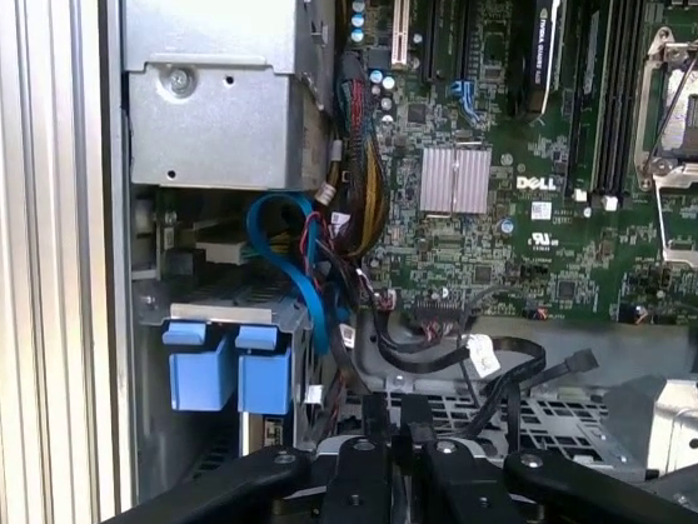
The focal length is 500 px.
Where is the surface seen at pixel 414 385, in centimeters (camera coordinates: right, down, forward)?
(4.8, 9.1, 36.4)

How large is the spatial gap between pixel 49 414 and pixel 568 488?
42.2 cm

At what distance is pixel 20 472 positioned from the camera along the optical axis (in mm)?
406

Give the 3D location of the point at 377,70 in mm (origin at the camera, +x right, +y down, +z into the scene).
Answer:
(18, -123, 318)

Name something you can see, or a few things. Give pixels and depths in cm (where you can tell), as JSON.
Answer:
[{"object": "plug", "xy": [577, 362], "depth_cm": 33.3}, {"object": "blue cable", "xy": [255, 231]}]

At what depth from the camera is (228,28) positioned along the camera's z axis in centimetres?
18.3

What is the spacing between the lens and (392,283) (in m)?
0.34

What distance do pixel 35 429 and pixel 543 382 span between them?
1.307ft

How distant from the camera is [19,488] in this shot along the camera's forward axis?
0.41m

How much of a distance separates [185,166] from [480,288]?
21.9cm

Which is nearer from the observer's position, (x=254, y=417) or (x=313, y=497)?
(x=313, y=497)

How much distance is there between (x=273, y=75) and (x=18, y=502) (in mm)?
429

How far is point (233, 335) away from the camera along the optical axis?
22.8 centimetres

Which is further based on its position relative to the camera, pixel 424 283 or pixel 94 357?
pixel 94 357

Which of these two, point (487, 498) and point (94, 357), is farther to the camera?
point (94, 357)

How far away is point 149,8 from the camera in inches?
7.21

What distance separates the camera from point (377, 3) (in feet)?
1.02

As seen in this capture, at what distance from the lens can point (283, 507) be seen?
10.4 cm
